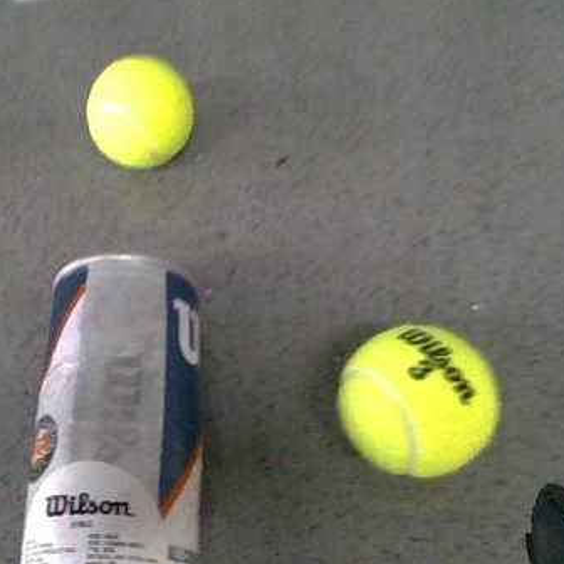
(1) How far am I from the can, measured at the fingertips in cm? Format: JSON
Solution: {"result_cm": 16.8}
